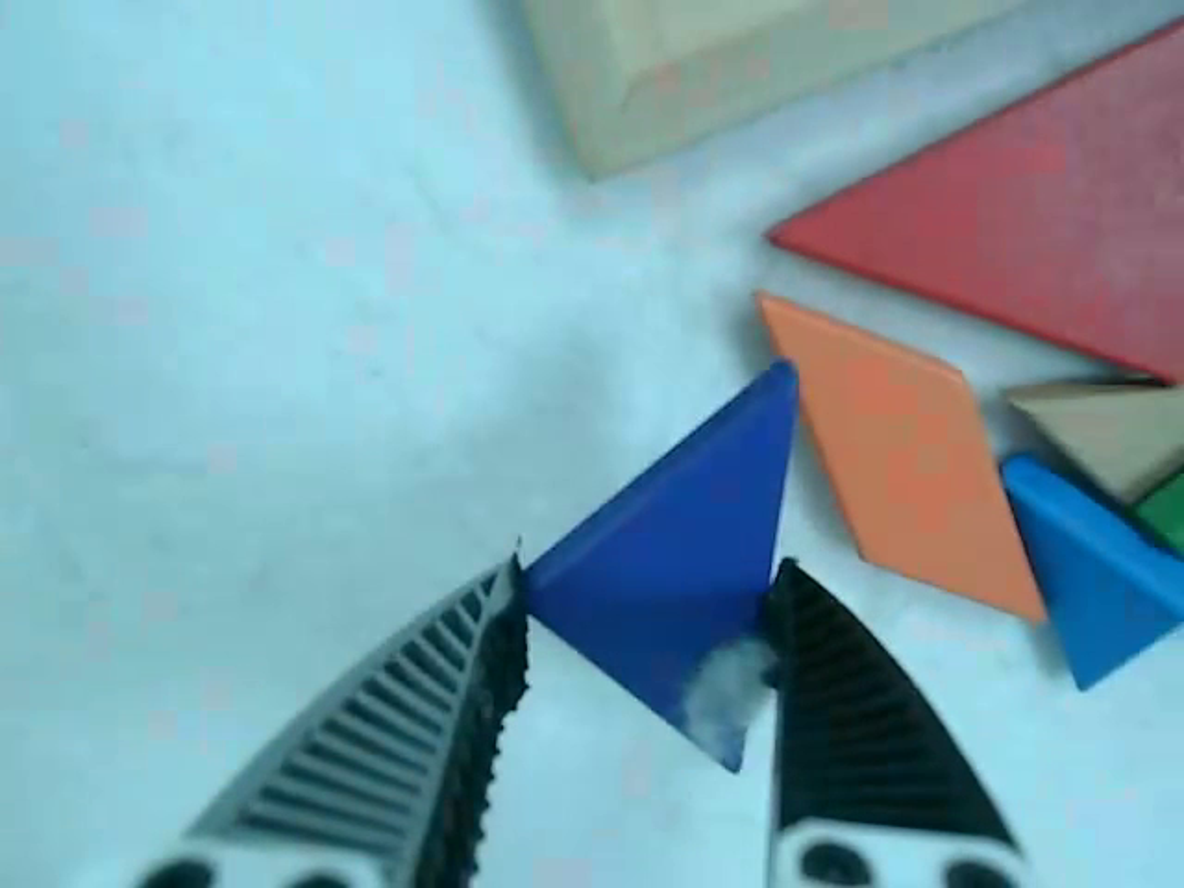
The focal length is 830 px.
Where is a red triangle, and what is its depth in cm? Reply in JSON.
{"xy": [1038, 221], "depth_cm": 12.1}
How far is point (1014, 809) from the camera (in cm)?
16.6
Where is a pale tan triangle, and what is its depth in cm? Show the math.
Position in the image: (1120, 433)
Endpoints: (1095, 383), (1095, 478)
Size in the image = 478 - 383 = 95 px
Real size ≈ 1.5 cm
Distance from the camera = focal length · real size / size in the image = 830 · 1.5 / 95 = 13.1 cm
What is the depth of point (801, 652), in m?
0.106
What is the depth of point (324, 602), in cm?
15.9
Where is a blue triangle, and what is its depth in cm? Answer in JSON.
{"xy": [659, 581], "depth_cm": 11.5}
